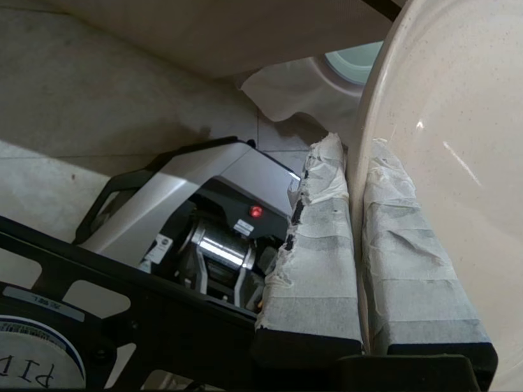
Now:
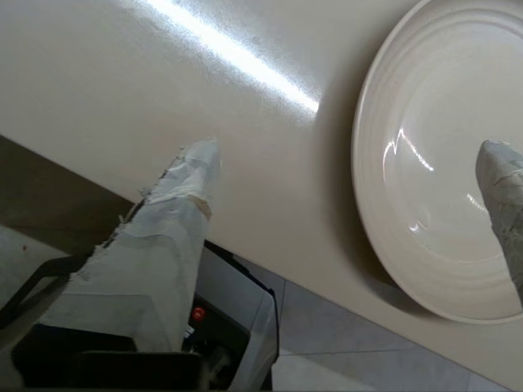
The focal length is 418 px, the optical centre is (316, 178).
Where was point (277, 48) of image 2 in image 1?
out of view
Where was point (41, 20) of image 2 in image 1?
out of view
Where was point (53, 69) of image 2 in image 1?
out of view
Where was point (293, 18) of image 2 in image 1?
out of view
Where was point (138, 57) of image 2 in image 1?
out of view
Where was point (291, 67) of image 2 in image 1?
out of view
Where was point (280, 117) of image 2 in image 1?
out of view
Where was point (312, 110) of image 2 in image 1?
out of view
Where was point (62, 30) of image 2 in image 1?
out of view
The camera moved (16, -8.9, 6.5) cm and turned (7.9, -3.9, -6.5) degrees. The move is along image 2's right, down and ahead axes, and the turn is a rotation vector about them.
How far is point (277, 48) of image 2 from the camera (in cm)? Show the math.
Same point in image 1: out of view, so can't triangulate
Estimated depth ~ 21.6 cm
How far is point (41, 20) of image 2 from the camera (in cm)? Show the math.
Same point in image 1: out of view, so can't triangulate
Estimated depth ~ 18.0 cm
